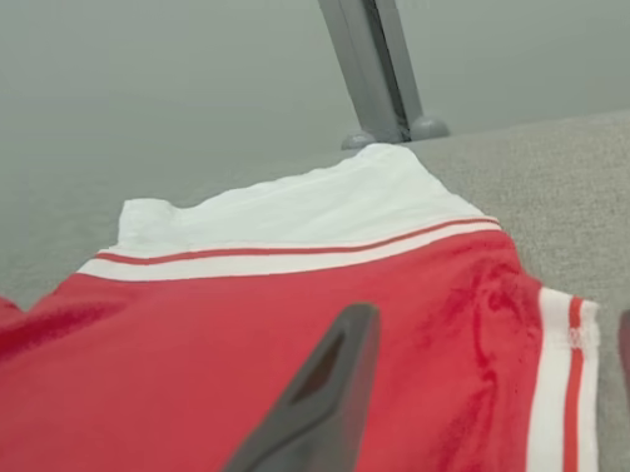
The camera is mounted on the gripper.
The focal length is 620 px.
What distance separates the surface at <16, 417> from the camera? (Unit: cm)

21.4 cm

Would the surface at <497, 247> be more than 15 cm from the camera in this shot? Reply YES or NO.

YES

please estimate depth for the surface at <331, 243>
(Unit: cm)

24.8 cm

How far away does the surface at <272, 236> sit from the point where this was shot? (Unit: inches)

10.7 in

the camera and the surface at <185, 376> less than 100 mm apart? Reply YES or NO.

NO

